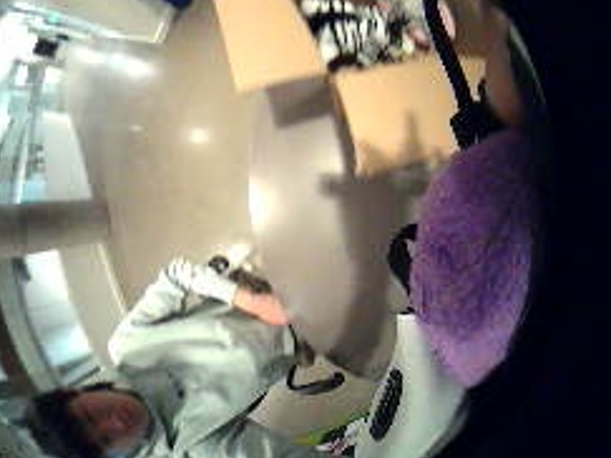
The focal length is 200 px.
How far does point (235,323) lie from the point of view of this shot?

499 mm

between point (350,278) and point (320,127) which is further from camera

Point (350,278)

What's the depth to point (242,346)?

447 mm

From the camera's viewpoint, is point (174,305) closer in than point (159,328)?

No

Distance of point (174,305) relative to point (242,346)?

245 mm

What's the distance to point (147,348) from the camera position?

329 mm

